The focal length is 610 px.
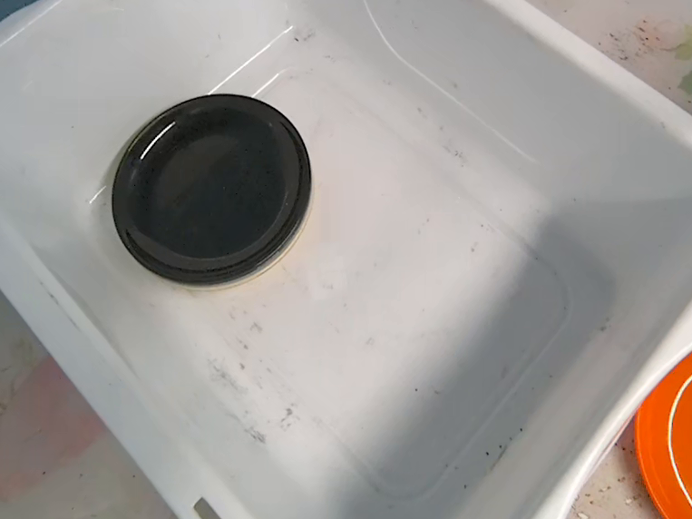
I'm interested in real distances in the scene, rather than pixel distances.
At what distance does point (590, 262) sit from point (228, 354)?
27.4 cm

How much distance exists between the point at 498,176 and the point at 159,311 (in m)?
0.28

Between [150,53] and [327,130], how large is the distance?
5.73 inches

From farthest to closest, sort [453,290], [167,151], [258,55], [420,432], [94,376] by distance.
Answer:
1. [258,55]
2. [167,151]
3. [453,290]
4. [420,432]
5. [94,376]

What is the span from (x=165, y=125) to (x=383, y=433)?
0.906 feet

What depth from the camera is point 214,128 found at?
1.630 ft

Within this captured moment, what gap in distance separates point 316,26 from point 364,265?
8.28 inches

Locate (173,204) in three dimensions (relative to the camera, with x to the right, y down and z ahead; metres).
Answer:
(-0.130, -0.040, 0.484)

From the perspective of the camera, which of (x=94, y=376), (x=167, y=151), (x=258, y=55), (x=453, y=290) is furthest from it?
(x=258, y=55)

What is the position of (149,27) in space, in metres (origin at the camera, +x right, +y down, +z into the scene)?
(-0.142, -0.159, 0.455)

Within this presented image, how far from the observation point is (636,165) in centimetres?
35.8

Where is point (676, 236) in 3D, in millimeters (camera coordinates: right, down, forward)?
(203, -12, 355)

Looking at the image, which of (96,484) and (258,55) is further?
(258,55)

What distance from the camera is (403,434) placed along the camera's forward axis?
1.389 ft

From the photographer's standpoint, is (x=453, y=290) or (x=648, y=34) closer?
(x=453, y=290)

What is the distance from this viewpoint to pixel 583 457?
0.906ft

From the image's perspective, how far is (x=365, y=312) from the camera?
1.496 ft

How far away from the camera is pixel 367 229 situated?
1.568 ft

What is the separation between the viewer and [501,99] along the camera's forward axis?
0.42 meters

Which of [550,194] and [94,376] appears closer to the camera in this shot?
[94,376]

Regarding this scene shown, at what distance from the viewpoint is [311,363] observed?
44.9 centimetres

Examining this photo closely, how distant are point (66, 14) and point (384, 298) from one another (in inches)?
11.08

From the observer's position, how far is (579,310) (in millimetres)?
432
